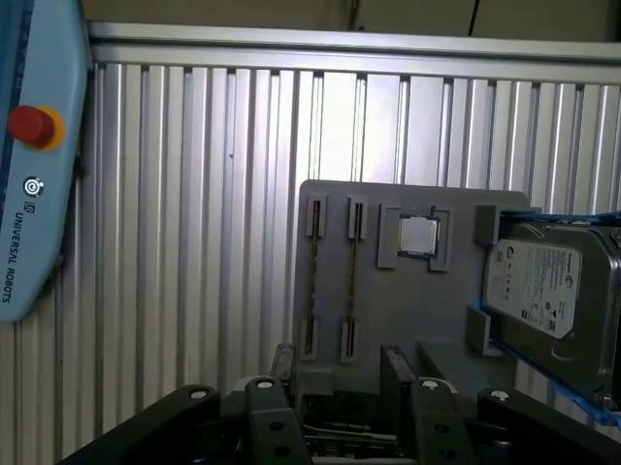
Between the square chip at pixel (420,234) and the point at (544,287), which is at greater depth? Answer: the square chip at pixel (420,234)
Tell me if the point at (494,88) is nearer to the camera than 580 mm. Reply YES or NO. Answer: YES
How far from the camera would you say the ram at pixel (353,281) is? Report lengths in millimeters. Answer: 347 mm
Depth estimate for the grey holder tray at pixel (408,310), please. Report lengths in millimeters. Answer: 351 mm
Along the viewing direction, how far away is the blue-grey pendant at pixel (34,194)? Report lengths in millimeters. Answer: 319 mm
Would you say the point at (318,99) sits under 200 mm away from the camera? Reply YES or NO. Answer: NO
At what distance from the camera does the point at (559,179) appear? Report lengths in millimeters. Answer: 347 mm
